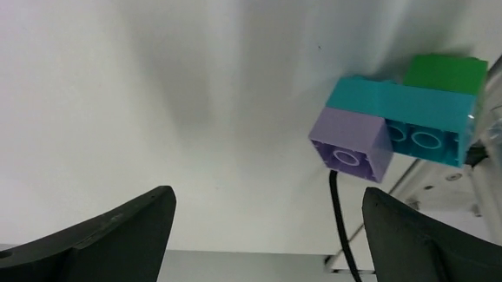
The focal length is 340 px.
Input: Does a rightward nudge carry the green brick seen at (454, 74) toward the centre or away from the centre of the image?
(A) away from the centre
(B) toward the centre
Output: A
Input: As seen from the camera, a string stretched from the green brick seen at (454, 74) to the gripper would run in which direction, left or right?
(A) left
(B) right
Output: A
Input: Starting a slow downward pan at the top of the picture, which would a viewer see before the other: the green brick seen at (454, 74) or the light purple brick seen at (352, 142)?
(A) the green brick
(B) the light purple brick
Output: A
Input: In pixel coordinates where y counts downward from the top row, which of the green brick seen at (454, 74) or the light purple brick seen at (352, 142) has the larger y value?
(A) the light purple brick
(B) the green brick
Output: A
